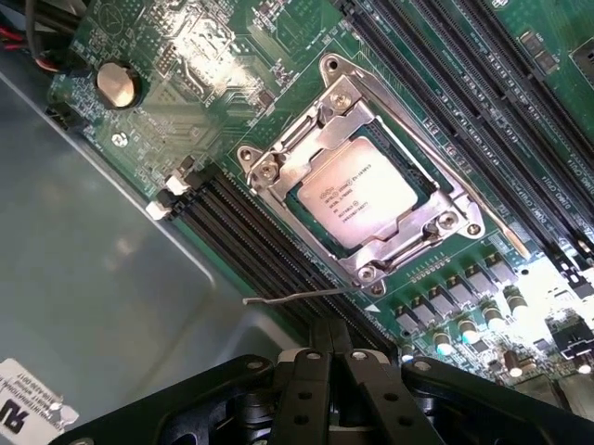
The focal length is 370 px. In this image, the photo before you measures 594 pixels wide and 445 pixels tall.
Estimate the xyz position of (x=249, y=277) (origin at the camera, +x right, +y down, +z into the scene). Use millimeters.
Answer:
(-26, 28, 199)

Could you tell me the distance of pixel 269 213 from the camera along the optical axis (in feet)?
0.606

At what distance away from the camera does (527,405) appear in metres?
0.081

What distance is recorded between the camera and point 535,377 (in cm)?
18.7

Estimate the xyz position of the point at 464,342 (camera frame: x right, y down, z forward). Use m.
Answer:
(0.083, 0.057, 0.180)

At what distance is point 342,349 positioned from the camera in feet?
0.400

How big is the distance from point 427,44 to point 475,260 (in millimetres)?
96

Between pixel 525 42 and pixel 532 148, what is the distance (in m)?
0.039

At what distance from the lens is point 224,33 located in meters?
0.153

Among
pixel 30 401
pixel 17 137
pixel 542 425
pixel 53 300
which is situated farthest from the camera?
pixel 17 137

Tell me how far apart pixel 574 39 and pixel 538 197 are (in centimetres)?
5.7

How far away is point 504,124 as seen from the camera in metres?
0.139

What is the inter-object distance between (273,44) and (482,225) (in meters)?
0.118

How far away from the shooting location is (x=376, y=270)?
177 mm

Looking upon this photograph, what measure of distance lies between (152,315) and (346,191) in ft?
0.340

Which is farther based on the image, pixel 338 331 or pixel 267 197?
pixel 267 197

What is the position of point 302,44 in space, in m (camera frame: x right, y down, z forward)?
(0.002, -0.074, 0.147)

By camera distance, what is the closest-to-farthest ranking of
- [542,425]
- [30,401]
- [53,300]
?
[542,425] < [30,401] < [53,300]

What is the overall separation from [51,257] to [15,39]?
0.100 metres

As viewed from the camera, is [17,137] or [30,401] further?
[17,137]

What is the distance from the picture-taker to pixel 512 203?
0.493 ft

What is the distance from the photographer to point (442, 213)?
157 millimetres

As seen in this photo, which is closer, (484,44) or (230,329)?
(484,44)
